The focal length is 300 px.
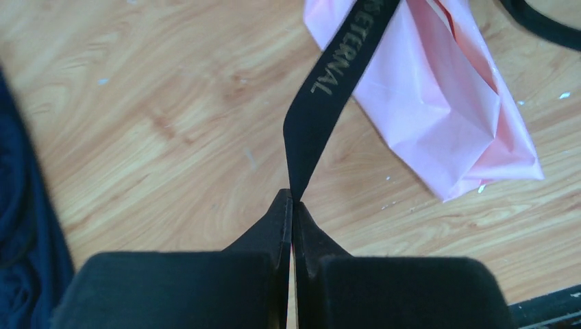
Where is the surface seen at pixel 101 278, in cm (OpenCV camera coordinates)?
(-2.1, 1.2, 3.2)

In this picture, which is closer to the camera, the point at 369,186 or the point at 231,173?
the point at 369,186

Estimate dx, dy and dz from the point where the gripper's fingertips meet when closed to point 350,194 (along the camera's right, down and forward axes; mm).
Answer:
(48, 5, 107)

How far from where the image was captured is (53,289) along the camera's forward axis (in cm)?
33.0

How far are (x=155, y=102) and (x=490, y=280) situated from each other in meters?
0.309

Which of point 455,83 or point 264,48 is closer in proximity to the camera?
point 455,83

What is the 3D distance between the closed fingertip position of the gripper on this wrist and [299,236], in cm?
5.6

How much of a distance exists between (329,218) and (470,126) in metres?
0.133

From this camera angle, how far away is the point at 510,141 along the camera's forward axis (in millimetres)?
182

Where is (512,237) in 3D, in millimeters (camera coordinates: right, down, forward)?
(171, 55, 230)

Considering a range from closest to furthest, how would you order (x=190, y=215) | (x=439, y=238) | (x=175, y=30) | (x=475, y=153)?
(x=475, y=153) → (x=439, y=238) → (x=175, y=30) → (x=190, y=215)

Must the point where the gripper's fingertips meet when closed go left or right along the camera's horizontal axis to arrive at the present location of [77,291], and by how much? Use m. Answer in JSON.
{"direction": "left", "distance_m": 0.023}

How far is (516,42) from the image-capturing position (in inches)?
8.15

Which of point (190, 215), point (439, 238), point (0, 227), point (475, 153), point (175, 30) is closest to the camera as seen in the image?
point (475, 153)

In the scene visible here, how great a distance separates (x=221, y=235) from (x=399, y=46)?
9.01 inches

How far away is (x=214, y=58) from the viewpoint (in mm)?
264

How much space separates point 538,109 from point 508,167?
2.43 inches

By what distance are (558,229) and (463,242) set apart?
66mm

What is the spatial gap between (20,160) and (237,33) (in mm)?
280

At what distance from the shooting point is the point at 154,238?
1.039ft

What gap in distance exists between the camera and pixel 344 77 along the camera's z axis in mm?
163

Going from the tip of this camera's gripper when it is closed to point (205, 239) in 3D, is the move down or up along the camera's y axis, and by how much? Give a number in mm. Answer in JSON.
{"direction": "down", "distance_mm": 55}

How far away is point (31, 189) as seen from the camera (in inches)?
13.04

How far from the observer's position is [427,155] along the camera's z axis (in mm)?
213

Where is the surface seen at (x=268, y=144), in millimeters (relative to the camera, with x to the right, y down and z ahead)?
(-24, -20, 266)

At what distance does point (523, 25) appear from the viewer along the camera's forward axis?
0.204 meters

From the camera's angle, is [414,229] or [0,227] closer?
[414,229]
